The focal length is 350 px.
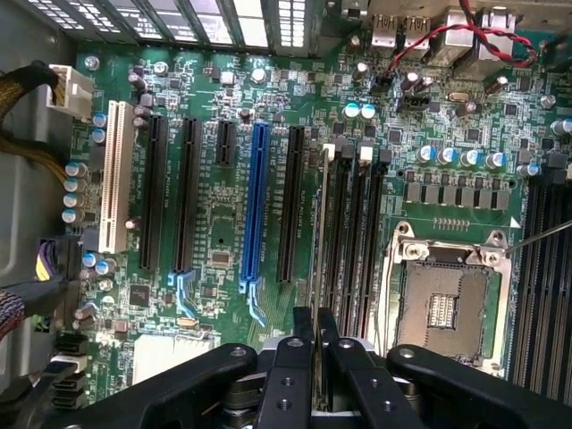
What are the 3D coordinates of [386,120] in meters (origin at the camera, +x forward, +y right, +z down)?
(0.207, 0.060, -0.058)

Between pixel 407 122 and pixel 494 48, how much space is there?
0.055 meters

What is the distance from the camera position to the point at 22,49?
0.594 feet

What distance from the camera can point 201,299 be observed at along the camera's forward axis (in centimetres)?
21.4

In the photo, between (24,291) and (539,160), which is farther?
(539,160)

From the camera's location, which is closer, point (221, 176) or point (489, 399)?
point (489, 399)

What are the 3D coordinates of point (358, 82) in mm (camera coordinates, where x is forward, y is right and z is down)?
(207, 43, -80)

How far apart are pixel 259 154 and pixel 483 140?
13.2 cm

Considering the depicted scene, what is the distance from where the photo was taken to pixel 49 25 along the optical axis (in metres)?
0.192

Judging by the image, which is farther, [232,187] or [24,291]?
[232,187]

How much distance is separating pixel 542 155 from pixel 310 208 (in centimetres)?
14.1

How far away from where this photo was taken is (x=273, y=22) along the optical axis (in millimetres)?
170

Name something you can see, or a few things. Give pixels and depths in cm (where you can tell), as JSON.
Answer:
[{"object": "motherboard", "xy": [215, 259], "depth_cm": 21.2}, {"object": "ram", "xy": [319, 224]}, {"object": "empty processor socket", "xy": [445, 307], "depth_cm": 20.9}]

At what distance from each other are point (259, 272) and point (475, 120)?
0.514ft

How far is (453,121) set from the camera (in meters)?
0.207

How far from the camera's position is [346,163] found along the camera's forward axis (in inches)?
7.72

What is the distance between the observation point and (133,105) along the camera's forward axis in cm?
20.7

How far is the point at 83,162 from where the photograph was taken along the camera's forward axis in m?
0.211
